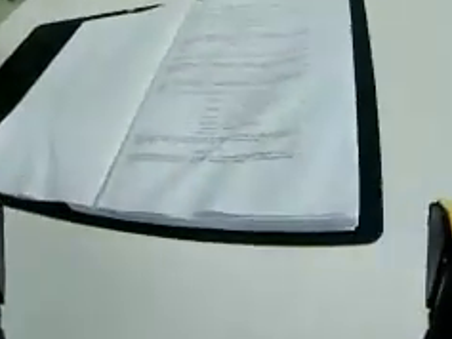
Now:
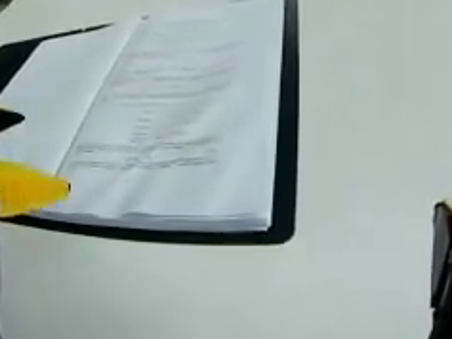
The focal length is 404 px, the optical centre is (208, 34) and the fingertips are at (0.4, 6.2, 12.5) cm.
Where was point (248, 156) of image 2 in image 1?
[331, 150]
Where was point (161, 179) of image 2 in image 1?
[236, 175]
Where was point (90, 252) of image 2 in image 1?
[158, 253]
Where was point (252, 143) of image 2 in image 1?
[334, 137]
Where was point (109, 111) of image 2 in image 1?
[169, 99]
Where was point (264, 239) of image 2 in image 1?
[351, 239]
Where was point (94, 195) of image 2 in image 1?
[160, 191]
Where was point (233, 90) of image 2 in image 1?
[307, 79]
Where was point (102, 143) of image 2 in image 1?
[164, 134]
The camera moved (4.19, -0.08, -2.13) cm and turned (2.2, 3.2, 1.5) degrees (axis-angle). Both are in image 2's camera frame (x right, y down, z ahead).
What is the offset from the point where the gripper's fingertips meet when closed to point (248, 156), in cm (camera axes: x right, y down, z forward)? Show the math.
Match in image 1: (331, 150)
Lens distortion: too large to triangulate
Estimated depth ≈ 27.7 cm
Right of the camera ≈ 2.8 cm
Down from the camera ≈ 8.7 cm
Offset = (right, down, depth) - fingertips = (2.8, 8.7, 27.7) - (0.4, 6.2, 12.5) = (2.4, 2.5, 15.2) cm
Is that point where the fingertips would close? no
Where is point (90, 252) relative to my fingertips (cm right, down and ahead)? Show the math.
Match in image 1: (158, 253)
Lens distortion: too large to triangulate
Estimated depth ≈ 25.0 cm
Right of the camera ≈ -8.5 cm
Down from the camera ≈ 15.7 cm
Offset = (right, down, depth) - fingertips = (-8.5, 15.7, 25.0) - (0.4, 6.2, 12.5) = (-8.9, 9.5, 12.5) cm
Is that point where the fingertips would close? no
